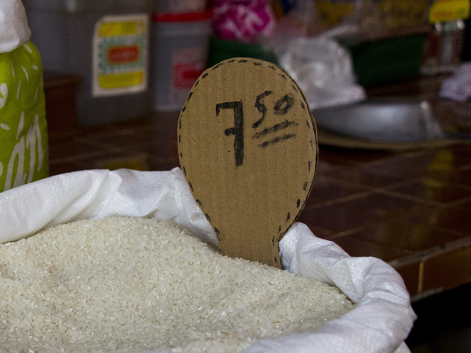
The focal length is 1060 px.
When the pile of rice at (x=112, y=296) and the surface at (x=420, y=261) are compared by camera distance, the farther is the surface at (x=420, y=261).
The small paper tag at (x=247, y=155) lies at roughly 81.6 cm from the camera.
The camera sees the surface at (x=67, y=287) at a depth of 82.5 cm.
Seen from the camera, the surface at (x=274, y=186) lies at a depth of 80.8 cm.
From the lens, the surface at (x=92, y=305) is about 80.1 cm away.
The 3D distance between the small paper tag at (x=247, y=155) and the pile of rice at (x=112, y=296) comes to 15.1 cm.
